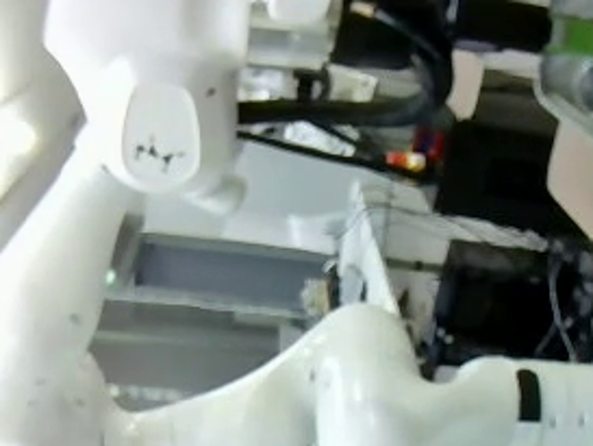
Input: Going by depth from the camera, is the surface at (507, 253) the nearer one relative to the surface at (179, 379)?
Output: Yes
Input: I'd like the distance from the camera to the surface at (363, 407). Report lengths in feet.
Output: 2
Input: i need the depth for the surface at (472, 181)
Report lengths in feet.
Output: 6
